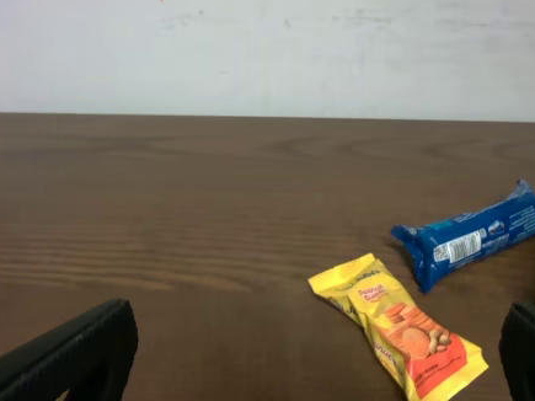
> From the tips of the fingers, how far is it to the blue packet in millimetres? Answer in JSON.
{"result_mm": 257}
